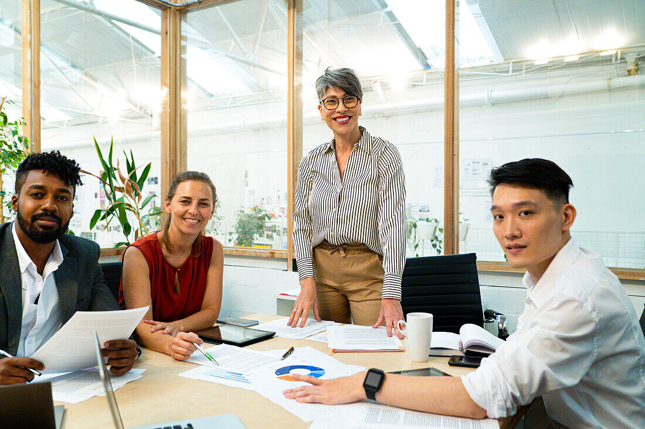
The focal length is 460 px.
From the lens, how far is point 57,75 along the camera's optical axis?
3.98 meters

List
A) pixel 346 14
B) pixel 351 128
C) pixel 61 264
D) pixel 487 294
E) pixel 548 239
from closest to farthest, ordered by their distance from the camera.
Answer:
pixel 548 239
pixel 61 264
pixel 351 128
pixel 487 294
pixel 346 14

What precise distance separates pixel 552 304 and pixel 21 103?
4.02 meters

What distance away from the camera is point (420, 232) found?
3.66 meters

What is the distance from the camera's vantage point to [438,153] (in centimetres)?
362

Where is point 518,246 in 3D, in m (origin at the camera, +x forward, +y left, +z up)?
(1.21, -0.52, -0.08)

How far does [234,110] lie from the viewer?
458 cm

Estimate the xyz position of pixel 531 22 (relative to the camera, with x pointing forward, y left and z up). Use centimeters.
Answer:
(334, -151, 139)

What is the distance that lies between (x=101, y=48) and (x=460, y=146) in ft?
11.2

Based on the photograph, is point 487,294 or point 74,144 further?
point 74,144

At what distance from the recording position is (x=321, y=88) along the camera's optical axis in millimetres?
2104

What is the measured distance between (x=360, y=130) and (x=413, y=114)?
1.66m

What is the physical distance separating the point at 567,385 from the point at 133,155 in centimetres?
443

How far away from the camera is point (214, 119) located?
183 inches

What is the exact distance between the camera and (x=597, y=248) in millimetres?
3143

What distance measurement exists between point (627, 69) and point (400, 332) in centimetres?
264

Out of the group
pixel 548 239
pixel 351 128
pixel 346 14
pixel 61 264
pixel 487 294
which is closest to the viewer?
pixel 548 239

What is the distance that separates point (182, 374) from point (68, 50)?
12.7 ft

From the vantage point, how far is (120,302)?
1.94m

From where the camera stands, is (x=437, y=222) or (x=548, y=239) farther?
(x=437, y=222)

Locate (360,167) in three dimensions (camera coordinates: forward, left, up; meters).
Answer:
(2.12, -0.17, 0.22)

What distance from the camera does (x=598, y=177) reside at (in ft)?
10.3

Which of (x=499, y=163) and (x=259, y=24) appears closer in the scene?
(x=499, y=163)
